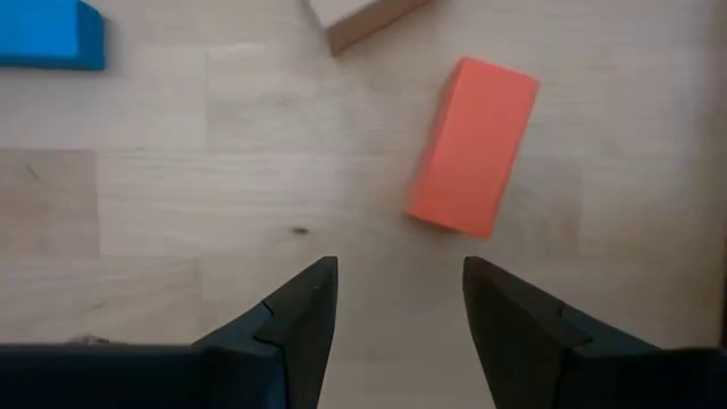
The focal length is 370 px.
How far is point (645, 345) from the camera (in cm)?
5.7
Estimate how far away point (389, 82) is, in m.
0.162
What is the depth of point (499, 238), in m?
0.167
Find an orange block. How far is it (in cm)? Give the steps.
Pixel: (489, 101)
Edges: (446, 226), (498, 67)
Apparent size = √((498 - 446)² + (226 - 67)²) = 167 px
Actual size ≈ 6.1 cm
Depth = focal length · actual size / apparent size = 370 · 6.1 / 167 = 13.5 cm
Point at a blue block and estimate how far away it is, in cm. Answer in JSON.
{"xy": [51, 28], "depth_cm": 14.8}
